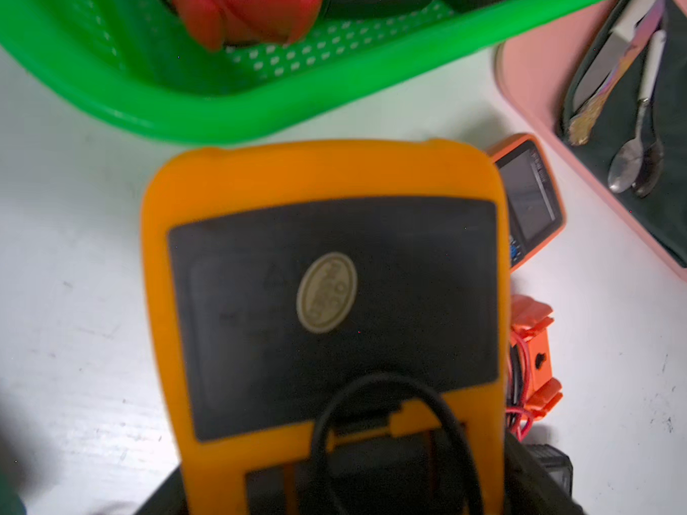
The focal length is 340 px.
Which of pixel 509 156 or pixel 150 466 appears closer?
pixel 150 466

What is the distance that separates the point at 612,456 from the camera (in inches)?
13.52

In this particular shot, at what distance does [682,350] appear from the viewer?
1.269 ft

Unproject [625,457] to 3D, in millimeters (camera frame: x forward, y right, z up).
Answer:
(351, 300, -198)

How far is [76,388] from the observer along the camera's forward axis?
188 millimetres

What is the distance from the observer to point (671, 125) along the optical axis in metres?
0.359

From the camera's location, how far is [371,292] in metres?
0.060

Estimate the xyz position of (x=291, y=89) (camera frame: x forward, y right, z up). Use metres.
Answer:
(0.129, -0.019, 0.059)

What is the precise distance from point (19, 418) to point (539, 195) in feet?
1.110

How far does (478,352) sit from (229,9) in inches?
6.81

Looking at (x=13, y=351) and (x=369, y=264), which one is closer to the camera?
(x=369, y=264)

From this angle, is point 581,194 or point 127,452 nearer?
point 127,452

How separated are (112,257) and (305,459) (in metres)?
0.181

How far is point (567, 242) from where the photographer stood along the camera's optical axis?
0.317m

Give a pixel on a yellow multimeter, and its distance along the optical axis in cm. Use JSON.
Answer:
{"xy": [326, 293], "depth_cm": 5.9}

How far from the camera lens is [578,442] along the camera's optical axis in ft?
1.066

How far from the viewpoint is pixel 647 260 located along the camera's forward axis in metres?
0.363

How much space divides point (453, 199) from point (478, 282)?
0.016m
